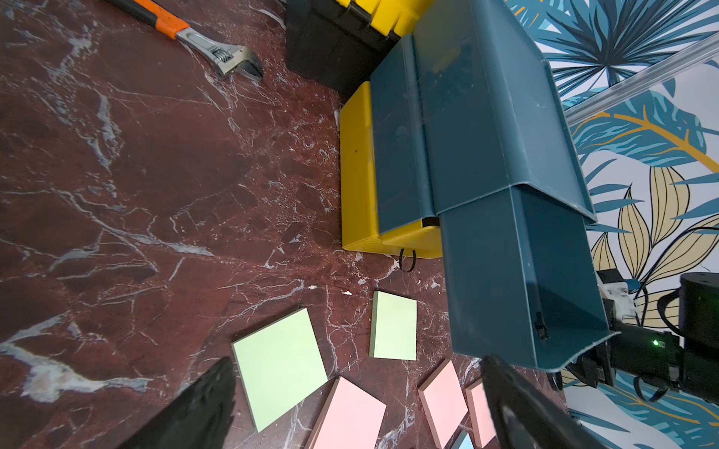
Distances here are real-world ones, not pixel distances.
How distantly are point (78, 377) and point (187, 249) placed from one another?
10.6 centimetres

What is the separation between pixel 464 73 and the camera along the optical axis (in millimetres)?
213

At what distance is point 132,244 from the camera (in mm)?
213

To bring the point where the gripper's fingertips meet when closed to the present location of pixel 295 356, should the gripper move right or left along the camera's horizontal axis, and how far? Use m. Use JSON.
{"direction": "left", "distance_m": 0.065}

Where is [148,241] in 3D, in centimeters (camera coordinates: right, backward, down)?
(-18.4, -22.0, 1.5)

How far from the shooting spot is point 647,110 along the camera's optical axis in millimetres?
609

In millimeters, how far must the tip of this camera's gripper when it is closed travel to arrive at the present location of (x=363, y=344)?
247

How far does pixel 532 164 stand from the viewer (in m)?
0.180

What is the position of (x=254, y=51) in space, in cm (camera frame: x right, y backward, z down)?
(-13.8, -33.2, -21.4)

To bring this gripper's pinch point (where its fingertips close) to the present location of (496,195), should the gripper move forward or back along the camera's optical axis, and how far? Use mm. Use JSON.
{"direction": "forward", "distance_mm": 85}

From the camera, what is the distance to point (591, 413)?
0.624 meters

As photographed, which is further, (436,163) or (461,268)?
(436,163)

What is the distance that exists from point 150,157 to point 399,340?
347 mm

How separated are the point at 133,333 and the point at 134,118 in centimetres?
18.2

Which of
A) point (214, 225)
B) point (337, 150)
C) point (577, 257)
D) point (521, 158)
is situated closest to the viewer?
point (521, 158)

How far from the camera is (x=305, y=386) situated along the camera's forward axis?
0.853ft

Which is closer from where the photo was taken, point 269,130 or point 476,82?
point 476,82

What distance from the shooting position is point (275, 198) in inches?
11.80

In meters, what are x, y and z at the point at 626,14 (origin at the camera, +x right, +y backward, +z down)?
(0.519, -0.486, -0.380)

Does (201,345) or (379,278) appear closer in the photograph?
(201,345)

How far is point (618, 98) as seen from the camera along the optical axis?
64.3cm

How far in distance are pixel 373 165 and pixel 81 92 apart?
274mm

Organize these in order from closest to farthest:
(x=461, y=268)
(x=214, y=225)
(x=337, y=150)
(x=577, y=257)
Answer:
1. (x=461, y=268)
2. (x=214, y=225)
3. (x=577, y=257)
4. (x=337, y=150)

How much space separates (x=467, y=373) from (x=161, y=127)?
53.4cm

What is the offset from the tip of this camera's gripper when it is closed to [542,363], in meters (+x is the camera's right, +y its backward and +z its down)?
(0.111, -0.056, 0.028)

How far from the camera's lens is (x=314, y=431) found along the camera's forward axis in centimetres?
26.1

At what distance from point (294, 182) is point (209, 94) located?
0.128m
